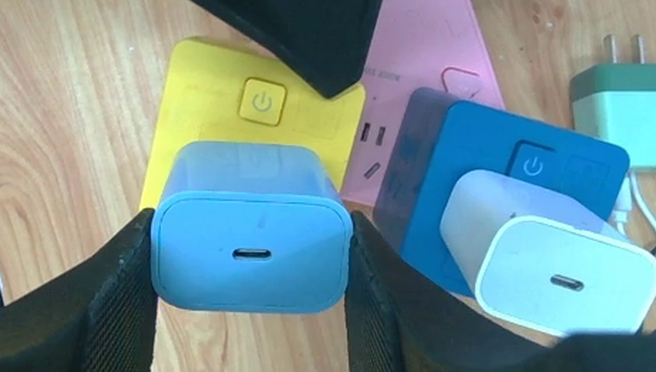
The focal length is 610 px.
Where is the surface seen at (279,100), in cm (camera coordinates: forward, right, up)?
(17.8, -1.4, 2.5)

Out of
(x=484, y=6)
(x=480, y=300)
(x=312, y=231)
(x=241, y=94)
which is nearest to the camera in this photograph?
(x=312, y=231)

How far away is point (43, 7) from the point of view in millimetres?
264

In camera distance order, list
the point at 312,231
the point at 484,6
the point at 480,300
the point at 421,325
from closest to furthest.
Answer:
the point at 421,325 < the point at 312,231 < the point at 480,300 < the point at 484,6

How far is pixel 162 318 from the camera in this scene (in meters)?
0.271

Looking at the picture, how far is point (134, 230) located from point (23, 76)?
17.9cm

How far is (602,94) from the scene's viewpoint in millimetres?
265

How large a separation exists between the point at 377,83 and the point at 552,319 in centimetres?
11.8

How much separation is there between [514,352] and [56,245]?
9.44 inches

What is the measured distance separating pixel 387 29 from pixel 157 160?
10.9cm

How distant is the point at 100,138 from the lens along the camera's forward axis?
0.267 metres

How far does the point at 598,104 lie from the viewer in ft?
0.876

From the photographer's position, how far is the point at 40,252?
0.264 m

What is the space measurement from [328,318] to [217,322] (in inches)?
1.95

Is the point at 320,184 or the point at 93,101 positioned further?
the point at 93,101

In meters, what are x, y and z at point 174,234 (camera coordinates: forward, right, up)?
(0.125, -0.032, -0.010)

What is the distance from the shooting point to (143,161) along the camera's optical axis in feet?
0.884

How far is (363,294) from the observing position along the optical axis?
0.108m

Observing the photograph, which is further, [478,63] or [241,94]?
[478,63]

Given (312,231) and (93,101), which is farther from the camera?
(93,101)

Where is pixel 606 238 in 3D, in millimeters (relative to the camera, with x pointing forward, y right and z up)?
(152, 66, -12)

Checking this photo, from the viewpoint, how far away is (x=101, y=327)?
9.0 centimetres

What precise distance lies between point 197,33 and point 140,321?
18.6 centimetres
